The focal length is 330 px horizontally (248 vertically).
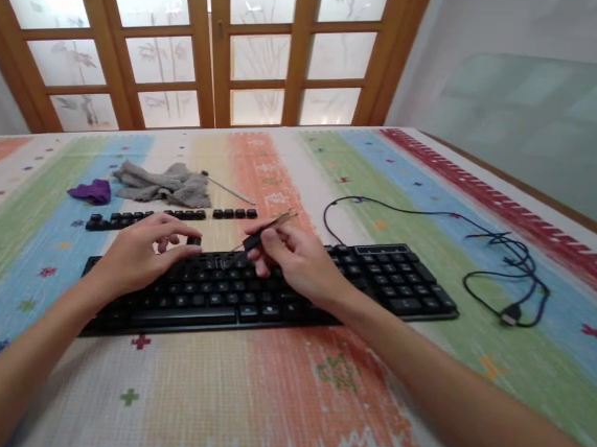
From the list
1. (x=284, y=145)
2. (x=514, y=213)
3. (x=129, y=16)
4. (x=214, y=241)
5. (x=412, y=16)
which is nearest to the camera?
(x=214, y=241)

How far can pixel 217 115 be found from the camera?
220.6 centimetres

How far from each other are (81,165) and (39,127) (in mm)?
1924

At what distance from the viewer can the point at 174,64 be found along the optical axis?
1.79 metres

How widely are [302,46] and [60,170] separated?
186.0cm

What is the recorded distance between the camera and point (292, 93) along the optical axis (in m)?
2.12

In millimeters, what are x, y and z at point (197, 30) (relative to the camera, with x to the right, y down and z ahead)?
(-576, -1542, 1664)

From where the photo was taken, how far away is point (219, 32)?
1.70m

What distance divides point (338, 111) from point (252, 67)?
2.459 feet

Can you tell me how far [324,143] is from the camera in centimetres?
85.5

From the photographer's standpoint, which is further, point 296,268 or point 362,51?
point 362,51

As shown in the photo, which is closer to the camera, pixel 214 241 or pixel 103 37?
pixel 214 241

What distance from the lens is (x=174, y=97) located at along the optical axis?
1.96 metres

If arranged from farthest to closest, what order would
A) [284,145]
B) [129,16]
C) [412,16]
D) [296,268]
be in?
[412,16] → [129,16] → [284,145] → [296,268]

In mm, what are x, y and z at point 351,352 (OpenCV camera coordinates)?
(48, 172, 394)

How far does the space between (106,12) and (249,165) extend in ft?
6.00

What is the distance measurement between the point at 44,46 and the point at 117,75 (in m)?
0.46

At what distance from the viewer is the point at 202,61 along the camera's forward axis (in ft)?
5.92

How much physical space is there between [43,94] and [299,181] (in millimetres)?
2176

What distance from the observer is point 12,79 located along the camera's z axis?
60.18 inches

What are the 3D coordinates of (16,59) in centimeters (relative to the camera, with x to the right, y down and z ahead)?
(-164.7, -127.8, 142.3)

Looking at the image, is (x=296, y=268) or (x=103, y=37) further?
(x=103, y=37)

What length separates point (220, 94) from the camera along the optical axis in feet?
6.70
